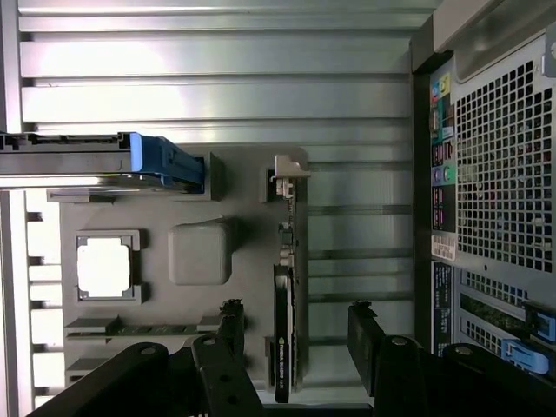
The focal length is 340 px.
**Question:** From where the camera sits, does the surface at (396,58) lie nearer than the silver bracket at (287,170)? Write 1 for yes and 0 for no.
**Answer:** 0

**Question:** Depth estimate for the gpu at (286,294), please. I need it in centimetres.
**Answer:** approx. 22.9 cm

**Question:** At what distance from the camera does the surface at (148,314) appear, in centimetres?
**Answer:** approx. 30.1 cm

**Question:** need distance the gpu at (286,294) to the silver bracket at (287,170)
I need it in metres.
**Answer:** approx. 0.090 m

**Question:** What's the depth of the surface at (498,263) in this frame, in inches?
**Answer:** approx. 8.2 in

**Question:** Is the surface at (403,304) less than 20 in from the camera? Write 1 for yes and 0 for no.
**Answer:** 1

